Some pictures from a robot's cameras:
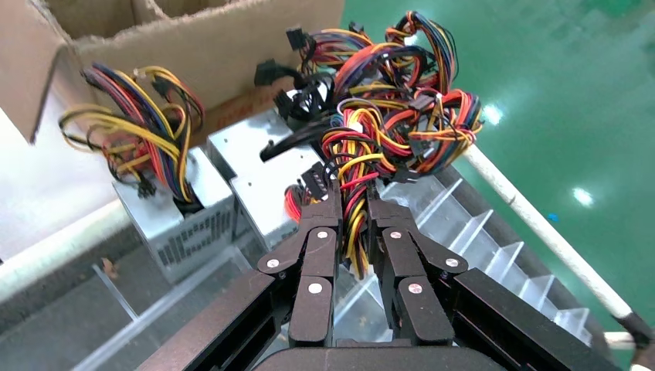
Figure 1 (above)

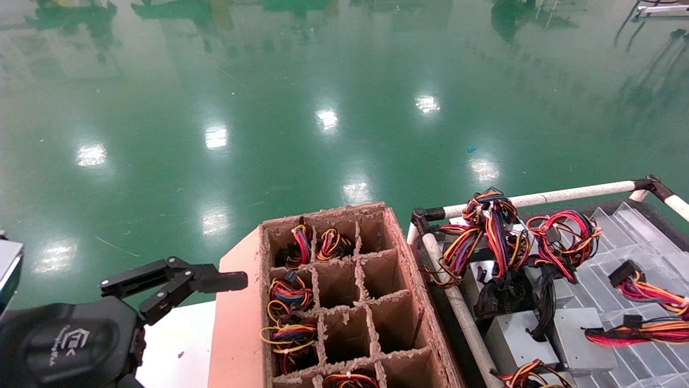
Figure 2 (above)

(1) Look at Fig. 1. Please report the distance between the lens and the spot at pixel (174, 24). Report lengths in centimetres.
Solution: 32.3 cm
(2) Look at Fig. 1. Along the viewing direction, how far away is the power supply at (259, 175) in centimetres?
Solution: 32.5 cm
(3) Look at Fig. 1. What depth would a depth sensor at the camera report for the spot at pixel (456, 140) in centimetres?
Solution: 28.0 cm
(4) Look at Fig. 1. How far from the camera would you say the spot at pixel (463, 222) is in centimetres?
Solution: 54.9 cm
